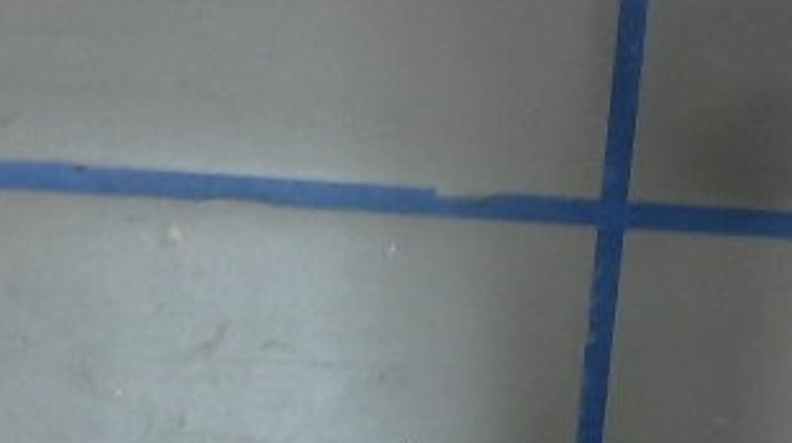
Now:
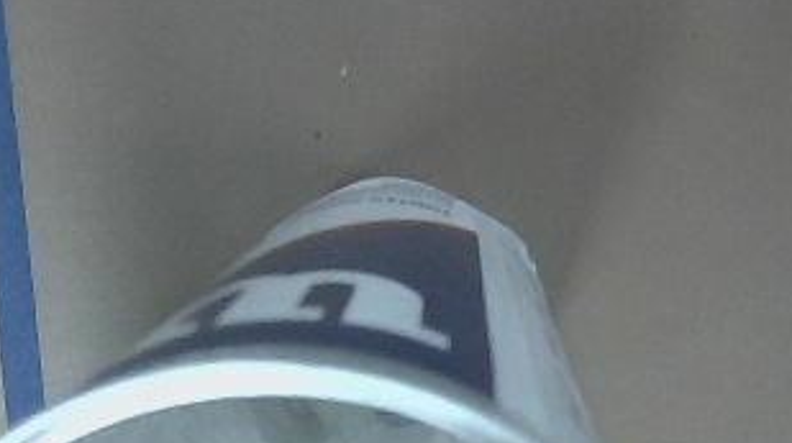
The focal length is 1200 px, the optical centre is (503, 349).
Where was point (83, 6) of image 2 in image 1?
out of view
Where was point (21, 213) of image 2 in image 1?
out of view
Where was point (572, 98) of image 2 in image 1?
out of view
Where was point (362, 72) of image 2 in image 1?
out of view
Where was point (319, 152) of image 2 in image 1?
out of view
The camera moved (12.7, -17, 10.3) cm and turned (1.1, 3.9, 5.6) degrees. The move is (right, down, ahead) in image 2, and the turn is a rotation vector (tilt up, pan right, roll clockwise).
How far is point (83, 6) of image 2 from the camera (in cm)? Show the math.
Match in image 1: out of view, so can't triangulate
Depth by eye ≈ 29.0 cm
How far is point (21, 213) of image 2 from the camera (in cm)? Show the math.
Match in image 1: out of view, so can't triangulate
Depth by eye ≈ 29.7 cm
